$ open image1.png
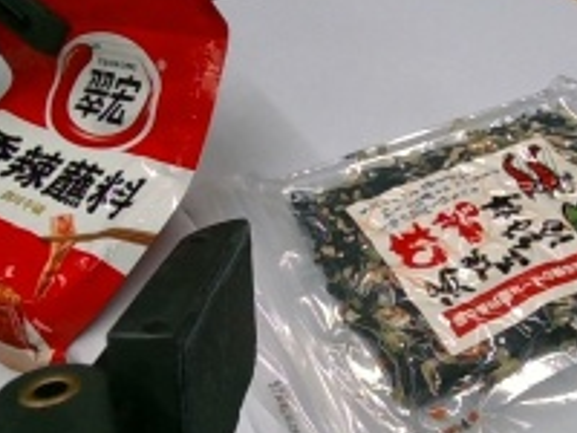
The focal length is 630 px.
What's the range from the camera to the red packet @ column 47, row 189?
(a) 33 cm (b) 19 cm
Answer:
(a) 33 cm
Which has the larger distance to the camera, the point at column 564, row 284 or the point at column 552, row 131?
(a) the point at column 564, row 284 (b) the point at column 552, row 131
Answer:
(b) the point at column 552, row 131
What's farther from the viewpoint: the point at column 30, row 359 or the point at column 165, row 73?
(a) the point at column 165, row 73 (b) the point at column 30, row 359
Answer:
(a) the point at column 165, row 73
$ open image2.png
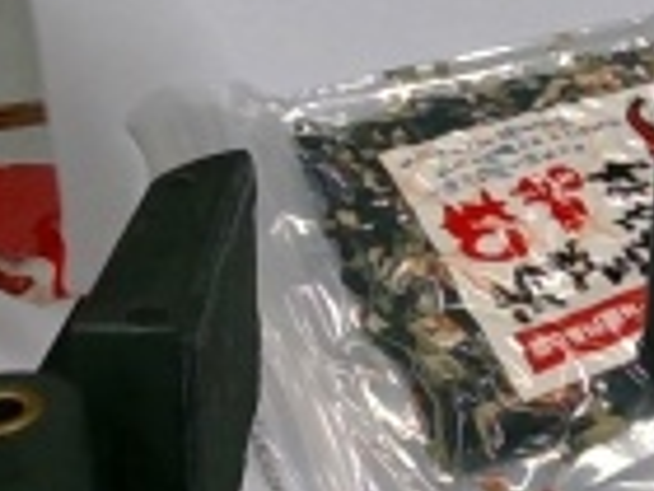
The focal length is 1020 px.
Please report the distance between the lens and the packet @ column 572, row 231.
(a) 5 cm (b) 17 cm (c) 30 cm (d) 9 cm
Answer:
(c) 30 cm
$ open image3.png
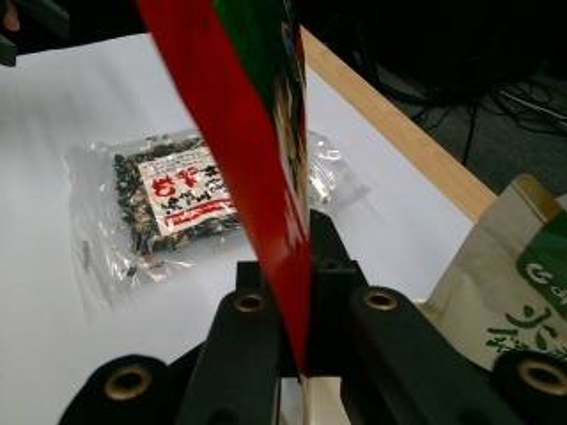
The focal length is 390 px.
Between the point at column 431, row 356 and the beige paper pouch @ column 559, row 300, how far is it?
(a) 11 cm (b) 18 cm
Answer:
(b) 18 cm
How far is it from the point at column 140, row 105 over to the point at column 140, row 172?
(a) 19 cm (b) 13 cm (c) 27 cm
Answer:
(b) 13 cm
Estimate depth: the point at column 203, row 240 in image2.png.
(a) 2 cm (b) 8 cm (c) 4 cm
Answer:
(b) 8 cm
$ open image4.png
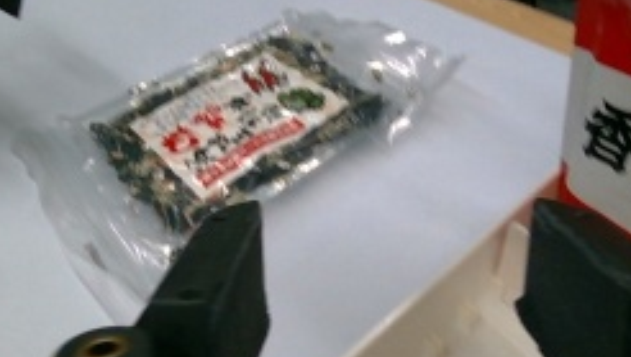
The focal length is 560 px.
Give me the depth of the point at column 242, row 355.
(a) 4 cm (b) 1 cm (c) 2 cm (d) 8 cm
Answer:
(d) 8 cm
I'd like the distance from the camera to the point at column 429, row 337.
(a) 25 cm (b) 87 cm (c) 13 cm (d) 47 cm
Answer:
(a) 25 cm
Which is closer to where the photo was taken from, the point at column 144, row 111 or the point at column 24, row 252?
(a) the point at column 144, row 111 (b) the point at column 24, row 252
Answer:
(b) the point at column 24, row 252
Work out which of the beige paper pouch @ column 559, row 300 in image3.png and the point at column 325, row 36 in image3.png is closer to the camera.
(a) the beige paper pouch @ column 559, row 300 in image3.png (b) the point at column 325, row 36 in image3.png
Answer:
(a) the beige paper pouch @ column 559, row 300 in image3.png
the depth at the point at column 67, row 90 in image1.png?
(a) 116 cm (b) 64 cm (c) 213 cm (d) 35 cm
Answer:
(d) 35 cm
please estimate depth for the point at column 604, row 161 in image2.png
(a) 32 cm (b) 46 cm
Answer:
(a) 32 cm
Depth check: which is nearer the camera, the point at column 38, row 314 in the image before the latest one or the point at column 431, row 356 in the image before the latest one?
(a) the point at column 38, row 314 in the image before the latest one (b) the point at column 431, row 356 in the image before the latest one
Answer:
(b) the point at column 431, row 356 in the image before the latest one
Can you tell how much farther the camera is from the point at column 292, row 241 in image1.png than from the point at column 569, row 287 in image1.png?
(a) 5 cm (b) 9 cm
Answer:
(a) 5 cm
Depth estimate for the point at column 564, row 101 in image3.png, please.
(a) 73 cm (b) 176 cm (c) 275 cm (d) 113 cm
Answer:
(b) 176 cm
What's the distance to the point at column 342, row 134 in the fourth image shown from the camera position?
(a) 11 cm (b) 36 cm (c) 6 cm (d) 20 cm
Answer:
(b) 36 cm
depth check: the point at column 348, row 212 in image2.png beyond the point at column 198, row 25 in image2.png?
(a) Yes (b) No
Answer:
(b) No
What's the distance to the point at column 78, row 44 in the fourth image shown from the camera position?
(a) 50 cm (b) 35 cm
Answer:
(a) 50 cm
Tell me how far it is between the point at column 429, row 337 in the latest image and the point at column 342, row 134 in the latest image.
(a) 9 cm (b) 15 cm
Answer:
(b) 15 cm
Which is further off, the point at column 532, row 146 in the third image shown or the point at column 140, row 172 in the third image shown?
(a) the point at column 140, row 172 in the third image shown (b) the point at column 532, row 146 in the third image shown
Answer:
(b) the point at column 532, row 146 in the third image shown
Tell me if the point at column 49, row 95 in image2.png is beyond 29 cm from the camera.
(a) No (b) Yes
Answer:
(b) Yes
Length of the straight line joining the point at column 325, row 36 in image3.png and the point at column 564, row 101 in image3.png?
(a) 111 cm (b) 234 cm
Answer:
(a) 111 cm
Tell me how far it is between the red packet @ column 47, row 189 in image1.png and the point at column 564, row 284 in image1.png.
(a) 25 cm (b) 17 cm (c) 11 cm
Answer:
(a) 25 cm
